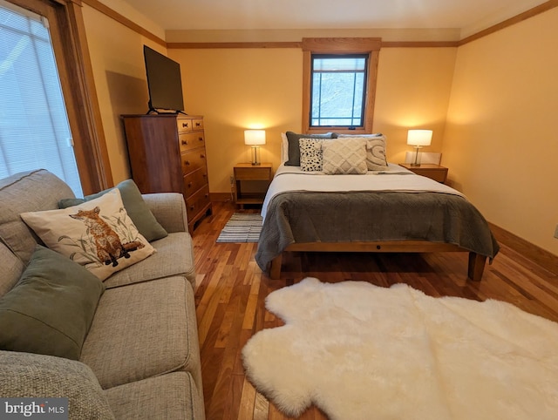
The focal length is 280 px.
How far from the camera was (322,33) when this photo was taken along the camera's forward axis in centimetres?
362

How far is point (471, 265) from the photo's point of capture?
86.6 inches

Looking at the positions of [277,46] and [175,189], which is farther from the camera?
[277,46]

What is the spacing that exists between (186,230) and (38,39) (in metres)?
1.64

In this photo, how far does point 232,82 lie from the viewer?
3850 mm

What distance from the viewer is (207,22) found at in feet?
11.1

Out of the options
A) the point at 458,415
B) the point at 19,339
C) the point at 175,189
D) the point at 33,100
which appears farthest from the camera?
the point at 175,189

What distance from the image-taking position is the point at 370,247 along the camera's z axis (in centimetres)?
218

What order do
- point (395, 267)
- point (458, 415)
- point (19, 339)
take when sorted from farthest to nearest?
point (395, 267) > point (458, 415) > point (19, 339)

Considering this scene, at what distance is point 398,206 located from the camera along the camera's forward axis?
82.1 inches

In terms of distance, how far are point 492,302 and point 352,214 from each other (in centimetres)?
108

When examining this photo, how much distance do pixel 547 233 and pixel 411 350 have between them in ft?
6.31

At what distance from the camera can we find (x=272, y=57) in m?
3.74

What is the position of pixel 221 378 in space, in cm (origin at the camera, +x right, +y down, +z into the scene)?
(-28, 83, 139)

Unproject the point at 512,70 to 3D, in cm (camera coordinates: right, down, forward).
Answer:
(229, -137, 276)

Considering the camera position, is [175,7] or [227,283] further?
[175,7]

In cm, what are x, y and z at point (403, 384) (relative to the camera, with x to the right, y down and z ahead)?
(57, 81, 130)

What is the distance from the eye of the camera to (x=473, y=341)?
1553mm

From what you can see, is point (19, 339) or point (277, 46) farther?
point (277, 46)

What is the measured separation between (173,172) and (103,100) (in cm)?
83

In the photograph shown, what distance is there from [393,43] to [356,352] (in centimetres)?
379

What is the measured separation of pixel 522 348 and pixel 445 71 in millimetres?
3531

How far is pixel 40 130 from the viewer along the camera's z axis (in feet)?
6.43
